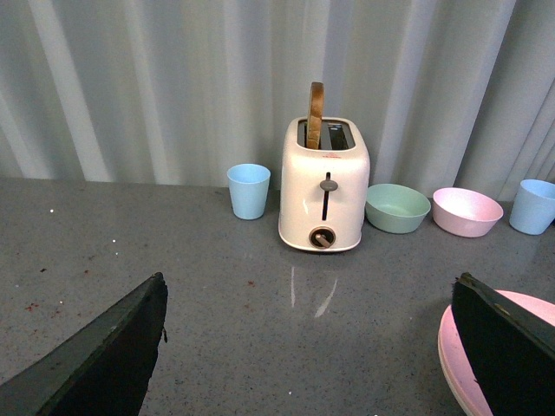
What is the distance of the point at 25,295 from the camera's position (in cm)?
47.1

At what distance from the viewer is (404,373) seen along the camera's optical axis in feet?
1.269

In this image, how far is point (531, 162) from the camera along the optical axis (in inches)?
26.68

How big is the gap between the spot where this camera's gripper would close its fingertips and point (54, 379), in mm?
64

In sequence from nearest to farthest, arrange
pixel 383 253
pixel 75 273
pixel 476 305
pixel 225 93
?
pixel 476 305, pixel 75 273, pixel 383 253, pixel 225 93

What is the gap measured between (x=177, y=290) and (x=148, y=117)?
36.5 cm

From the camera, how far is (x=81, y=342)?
0.069 metres

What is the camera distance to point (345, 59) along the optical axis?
637 mm

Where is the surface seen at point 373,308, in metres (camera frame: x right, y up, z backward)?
(0.131, -0.130, -0.471)

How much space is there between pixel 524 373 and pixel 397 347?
37.6cm

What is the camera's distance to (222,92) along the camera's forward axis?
2.118 ft

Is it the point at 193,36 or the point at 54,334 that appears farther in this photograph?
the point at 193,36

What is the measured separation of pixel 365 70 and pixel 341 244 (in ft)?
1.107

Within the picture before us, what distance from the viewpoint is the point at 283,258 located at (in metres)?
0.558

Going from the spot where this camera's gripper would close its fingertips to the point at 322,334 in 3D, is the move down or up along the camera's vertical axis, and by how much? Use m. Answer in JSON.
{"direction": "down", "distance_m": 0.130}

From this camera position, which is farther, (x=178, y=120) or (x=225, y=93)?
(x=178, y=120)

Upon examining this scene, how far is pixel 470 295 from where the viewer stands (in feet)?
0.300

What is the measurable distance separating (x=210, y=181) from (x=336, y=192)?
0.375 m

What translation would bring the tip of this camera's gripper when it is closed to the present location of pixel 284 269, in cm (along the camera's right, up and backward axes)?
(0.3, -6.7, -43.3)

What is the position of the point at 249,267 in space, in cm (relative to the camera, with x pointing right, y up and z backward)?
(-4.3, -8.4, -53.7)

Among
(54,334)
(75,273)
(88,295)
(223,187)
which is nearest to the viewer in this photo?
(54,334)

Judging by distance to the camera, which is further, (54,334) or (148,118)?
(148,118)

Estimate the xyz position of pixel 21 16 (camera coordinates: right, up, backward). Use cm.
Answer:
(-46.0, 35.3, -61.9)

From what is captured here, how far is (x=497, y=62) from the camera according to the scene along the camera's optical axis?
2.022 ft

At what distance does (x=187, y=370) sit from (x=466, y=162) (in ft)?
2.185

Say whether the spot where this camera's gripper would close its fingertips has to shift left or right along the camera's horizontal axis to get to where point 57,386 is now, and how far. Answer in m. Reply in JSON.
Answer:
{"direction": "left", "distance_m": 0.046}

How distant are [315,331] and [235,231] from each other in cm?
25.1
